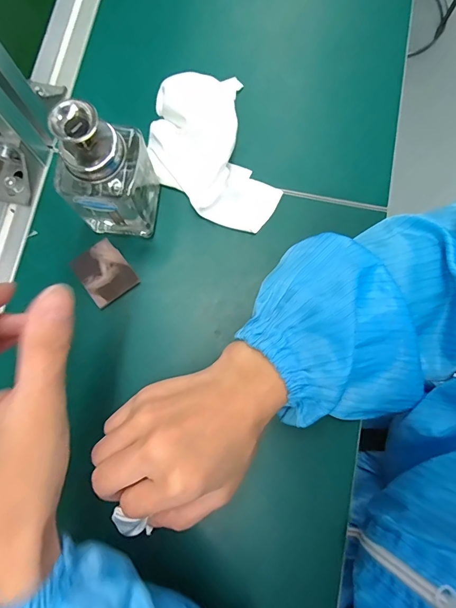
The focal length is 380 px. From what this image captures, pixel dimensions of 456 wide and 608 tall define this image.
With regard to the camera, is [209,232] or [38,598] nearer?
[38,598]

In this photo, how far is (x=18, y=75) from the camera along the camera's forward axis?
27.7cm

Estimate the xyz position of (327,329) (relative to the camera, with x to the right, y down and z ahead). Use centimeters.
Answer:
(6.4, 1.6, 24.2)

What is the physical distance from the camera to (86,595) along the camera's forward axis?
0.182m

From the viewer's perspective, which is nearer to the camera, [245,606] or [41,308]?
[41,308]

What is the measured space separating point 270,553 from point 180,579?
0.075m

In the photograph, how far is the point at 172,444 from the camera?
210 mm

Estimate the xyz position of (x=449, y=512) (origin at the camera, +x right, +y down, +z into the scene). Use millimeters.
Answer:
(121, 114, 206)

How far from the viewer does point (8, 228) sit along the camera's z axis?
1.062 feet

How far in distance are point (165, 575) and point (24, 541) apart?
0.125 m

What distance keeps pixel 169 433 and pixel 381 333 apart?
15.1cm

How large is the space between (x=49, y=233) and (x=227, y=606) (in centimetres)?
31.8

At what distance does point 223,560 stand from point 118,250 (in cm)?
25.2

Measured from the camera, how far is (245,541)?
29.1 cm

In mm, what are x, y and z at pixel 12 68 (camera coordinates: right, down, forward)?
(-154, -168, 271)

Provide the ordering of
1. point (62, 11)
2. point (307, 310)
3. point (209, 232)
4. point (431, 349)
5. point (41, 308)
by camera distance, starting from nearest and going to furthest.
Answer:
point (41, 308) → point (307, 310) → point (431, 349) → point (209, 232) → point (62, 11)

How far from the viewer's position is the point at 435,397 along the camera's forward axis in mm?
269

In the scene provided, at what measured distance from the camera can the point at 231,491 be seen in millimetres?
234

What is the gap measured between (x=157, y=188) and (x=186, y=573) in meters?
0.295

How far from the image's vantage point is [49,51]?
1.148ft

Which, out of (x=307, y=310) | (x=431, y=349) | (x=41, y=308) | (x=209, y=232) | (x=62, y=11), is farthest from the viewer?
(x=62, y=11)

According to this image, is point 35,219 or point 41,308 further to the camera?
point 35,219

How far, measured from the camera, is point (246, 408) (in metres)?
0.232
